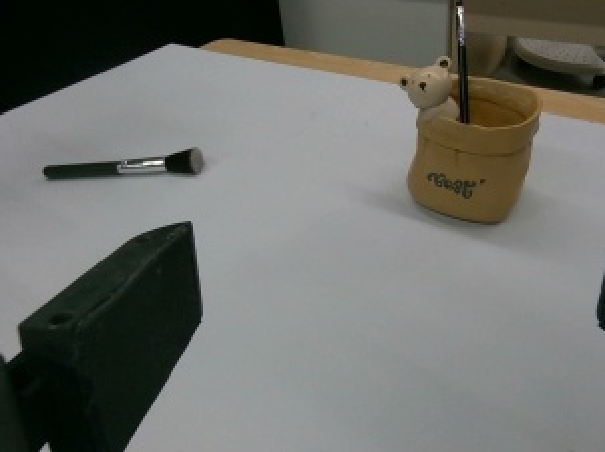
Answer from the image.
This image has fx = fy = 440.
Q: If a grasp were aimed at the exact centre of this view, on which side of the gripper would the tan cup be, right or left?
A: right
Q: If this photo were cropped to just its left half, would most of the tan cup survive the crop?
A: no
